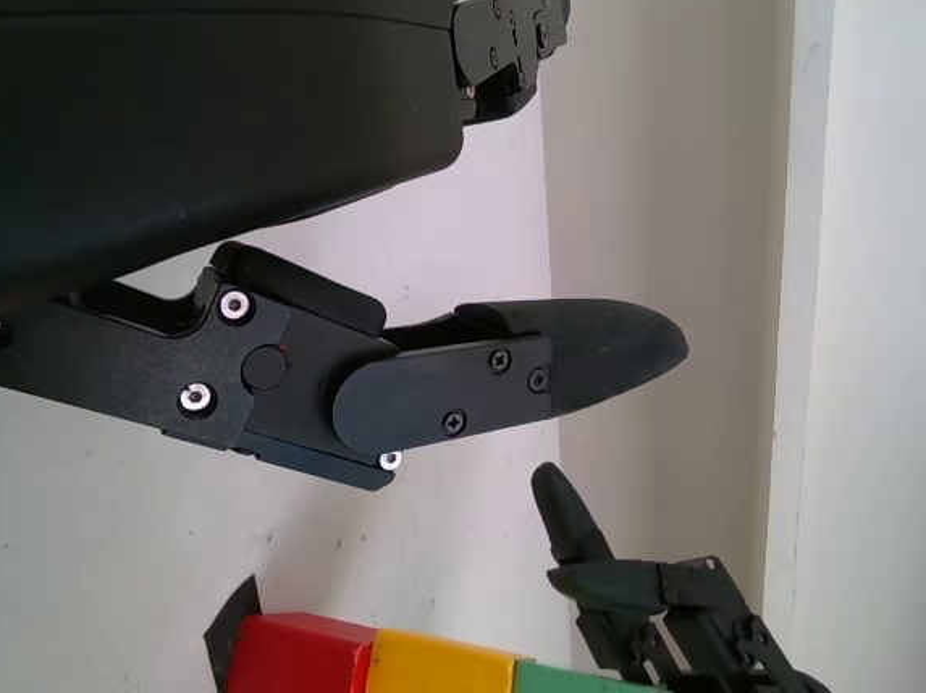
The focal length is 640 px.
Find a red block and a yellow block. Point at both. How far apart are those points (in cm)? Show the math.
Red block: at (288, 653), depth ≈ 21.1 cm
Yellow block: at (411, 661), depth ≈ 20.7 cm
Difference in the image plane ≈ 4.1 cm
Depth difference = 21.1 - 20.7 = 0.4 cm
Total distance = √(difference in the image plane² + depth difference²) = √(4.1² + 0.4²) = 4.1 cm
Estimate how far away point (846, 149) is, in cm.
45.0
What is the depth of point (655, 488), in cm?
52.2
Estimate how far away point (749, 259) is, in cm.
42.8
